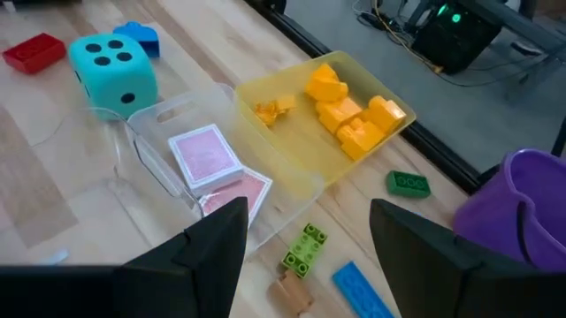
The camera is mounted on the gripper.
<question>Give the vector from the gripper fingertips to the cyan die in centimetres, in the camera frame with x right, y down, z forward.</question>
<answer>(-21.5, -13.2, 22.9)</answer>
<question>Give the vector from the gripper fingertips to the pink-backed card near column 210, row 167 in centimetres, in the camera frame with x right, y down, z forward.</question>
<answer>(-9.7, -1.0, 23.6)</answer>
